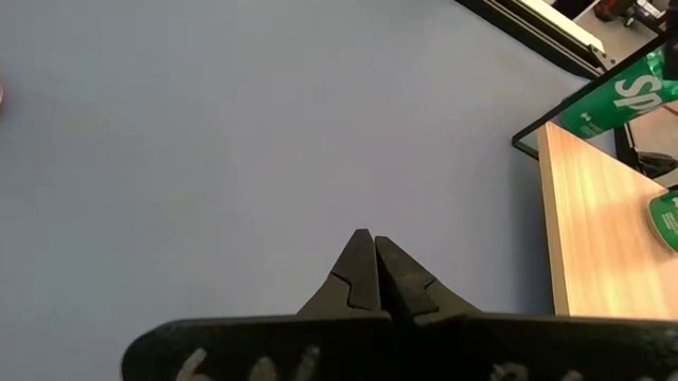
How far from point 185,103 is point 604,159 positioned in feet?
1.378

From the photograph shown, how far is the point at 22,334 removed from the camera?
0.160 metres

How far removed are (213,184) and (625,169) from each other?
0.433m

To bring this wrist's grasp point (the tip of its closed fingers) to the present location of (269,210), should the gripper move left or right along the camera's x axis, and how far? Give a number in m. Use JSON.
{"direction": "left", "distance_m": 0.062}

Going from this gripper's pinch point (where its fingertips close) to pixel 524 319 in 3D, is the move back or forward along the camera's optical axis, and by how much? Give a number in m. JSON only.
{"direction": "back", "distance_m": 0.072}

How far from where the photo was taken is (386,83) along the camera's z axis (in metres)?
0.349

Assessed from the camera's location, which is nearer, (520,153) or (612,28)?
(520,153)

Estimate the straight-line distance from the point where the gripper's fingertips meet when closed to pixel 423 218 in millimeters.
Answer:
196

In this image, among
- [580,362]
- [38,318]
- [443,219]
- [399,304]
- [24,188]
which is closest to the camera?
[580,362]

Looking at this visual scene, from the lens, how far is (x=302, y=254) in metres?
0.237

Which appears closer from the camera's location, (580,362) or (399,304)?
(580,362)

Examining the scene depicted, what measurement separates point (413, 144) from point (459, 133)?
6.6cm

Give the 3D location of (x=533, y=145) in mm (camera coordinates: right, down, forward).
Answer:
(224, -54, 401)

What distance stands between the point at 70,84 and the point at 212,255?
14.6 cm

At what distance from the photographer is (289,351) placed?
0.118 ft

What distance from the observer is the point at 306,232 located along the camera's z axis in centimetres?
24.6

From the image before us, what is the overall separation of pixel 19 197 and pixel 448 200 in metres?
0.304

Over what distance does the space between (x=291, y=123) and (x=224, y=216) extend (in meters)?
0.098

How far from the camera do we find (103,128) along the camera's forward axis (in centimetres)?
21.7

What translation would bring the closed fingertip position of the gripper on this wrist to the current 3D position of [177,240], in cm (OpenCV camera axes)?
(-11.1, 1.1, 9.8)

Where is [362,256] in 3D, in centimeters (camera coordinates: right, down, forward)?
(0.5, 1.6, 8.5)

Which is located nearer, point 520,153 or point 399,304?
point 399,304

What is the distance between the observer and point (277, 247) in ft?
0.761

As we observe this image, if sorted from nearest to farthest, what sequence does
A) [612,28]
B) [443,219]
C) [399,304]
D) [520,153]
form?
[399,304], [443,219], [520,153], [612,28]

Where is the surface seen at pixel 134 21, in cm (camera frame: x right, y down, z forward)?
(-15.9, -13.0, 25.8)

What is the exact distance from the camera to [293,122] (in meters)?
0.281

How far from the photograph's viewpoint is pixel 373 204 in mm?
281
